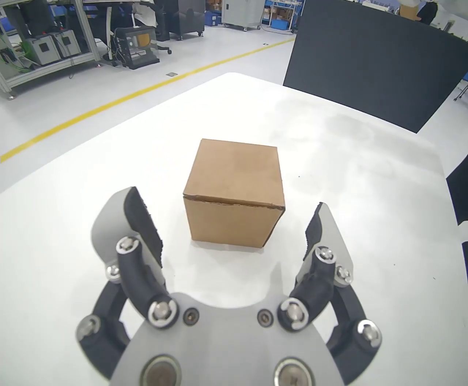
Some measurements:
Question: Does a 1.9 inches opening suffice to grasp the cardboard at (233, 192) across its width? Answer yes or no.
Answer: No

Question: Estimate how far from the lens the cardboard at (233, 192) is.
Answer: The depth is 5.7 inches.

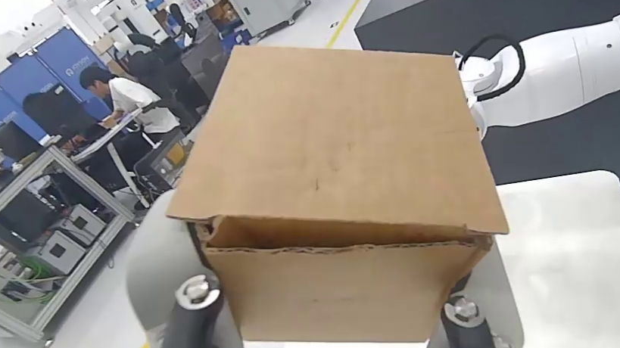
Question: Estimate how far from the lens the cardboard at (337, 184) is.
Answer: The depth is 3.7 inches.

